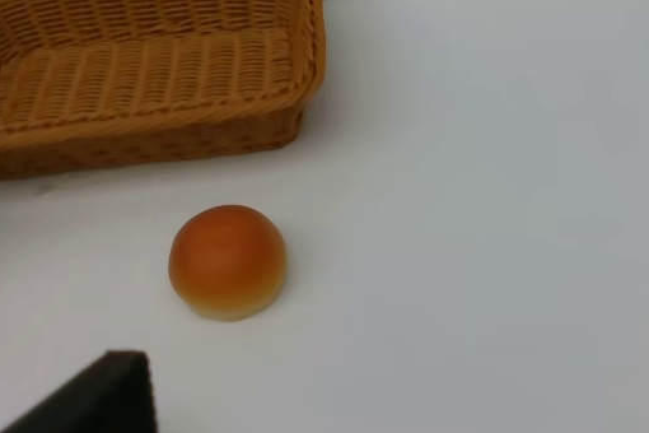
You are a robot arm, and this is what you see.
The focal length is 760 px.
Would the orange-tan basket located at (140, 138) have to shift to the right or to the left to be centred horizontally in the shot?
A. right B. left
=> A. right
width of the peach less than 1 inch?
A. Yes B. No
=> B. No
From what you can see on screen, is the peach up or down from the orange-tan basket located at (140, 138)?
A. up B. down
=> B. down
